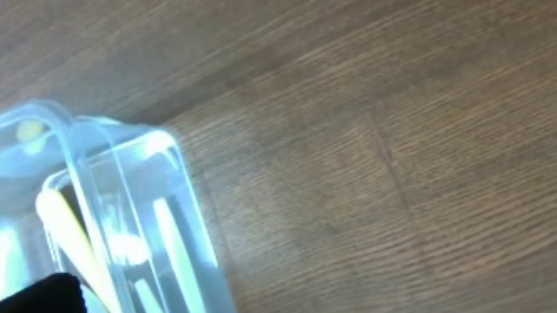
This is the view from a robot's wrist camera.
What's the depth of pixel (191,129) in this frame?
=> 13.1 inches
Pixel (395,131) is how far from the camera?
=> 11.3 inches
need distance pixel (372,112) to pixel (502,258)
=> 4.0 inches
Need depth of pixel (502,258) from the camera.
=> 10.6 inches
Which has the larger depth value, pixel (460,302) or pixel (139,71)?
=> pixel (139,71)
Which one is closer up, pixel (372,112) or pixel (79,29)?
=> pixel (372,112)
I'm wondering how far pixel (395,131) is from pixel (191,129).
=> 4.8 inches
